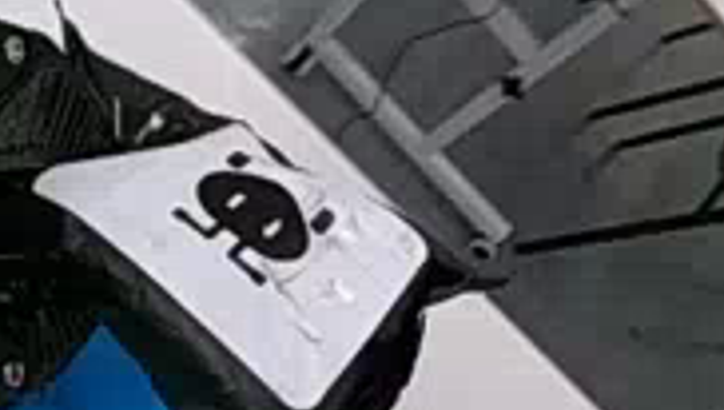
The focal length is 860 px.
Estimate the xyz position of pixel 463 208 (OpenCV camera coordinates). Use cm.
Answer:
(18.7, 0.7, 157.3)

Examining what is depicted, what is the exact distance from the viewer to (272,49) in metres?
1.553

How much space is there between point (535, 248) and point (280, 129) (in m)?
1.195

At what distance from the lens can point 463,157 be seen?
1.693 m

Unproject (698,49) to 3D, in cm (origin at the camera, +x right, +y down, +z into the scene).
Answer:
(93.1, -43.0, 234.8)

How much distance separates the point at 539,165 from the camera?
5.930 ft

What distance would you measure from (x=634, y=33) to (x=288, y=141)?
6.224ft

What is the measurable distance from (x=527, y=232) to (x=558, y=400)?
1195mm

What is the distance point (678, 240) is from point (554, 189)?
39.1cm

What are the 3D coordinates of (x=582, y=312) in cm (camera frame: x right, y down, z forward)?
(44.6, 21.7, 172.1)

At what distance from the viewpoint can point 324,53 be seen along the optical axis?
1486 millimetres

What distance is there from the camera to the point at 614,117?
2022mm

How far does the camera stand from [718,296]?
1.992 metres

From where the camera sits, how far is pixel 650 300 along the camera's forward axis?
6.063ft

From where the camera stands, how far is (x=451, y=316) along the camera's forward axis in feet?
1.690

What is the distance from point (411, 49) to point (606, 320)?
0.681m

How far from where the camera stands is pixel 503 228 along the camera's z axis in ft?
5.119
